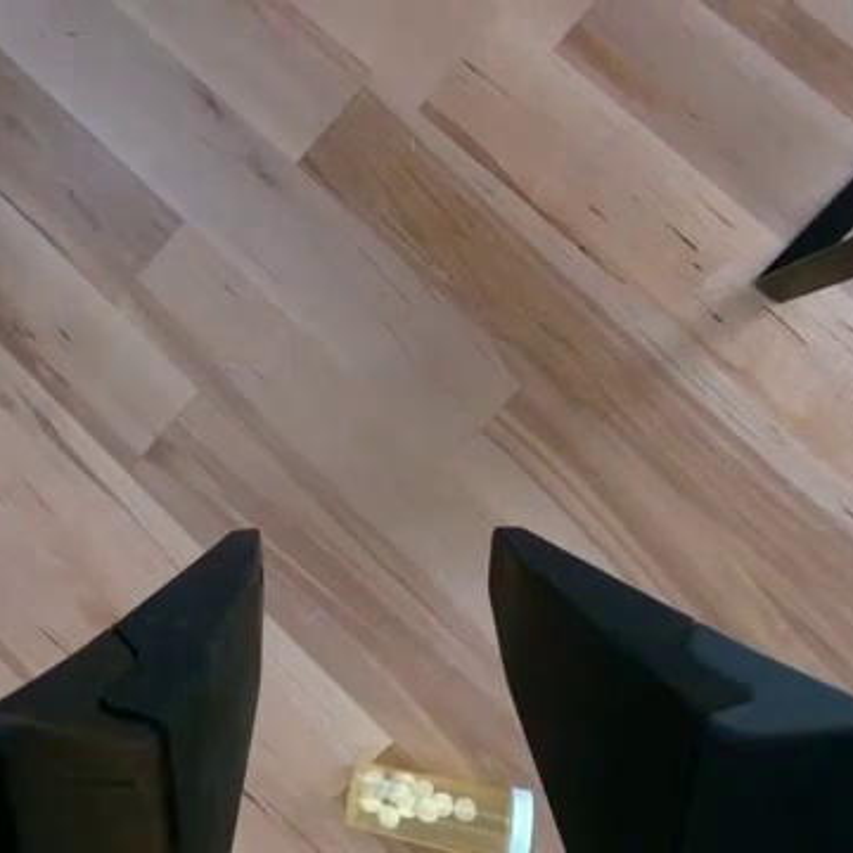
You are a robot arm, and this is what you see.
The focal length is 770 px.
distance gripper fingertips→the pale yellow bottle, in centimeters? Roughly is fine.
Answer:
Close to 22cm.
Please give the three-axis offset from the jaws to the white cap. Use centimeters. Roughly is fine.
Answer:
The move is 6cm to the right, 17cm down and 12cm forward.
